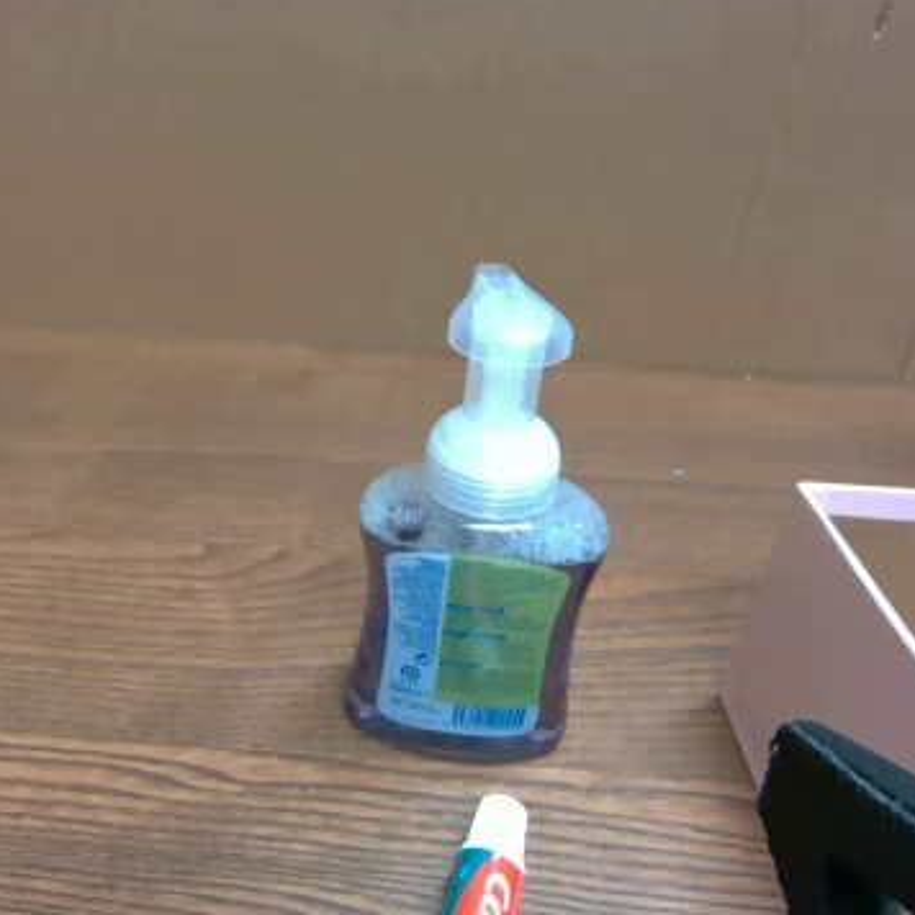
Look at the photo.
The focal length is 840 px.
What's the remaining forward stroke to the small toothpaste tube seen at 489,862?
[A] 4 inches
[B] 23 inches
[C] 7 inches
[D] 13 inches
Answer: A
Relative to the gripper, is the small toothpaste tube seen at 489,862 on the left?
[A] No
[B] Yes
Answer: A
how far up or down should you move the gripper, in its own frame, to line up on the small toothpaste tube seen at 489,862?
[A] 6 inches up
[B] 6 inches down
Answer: B
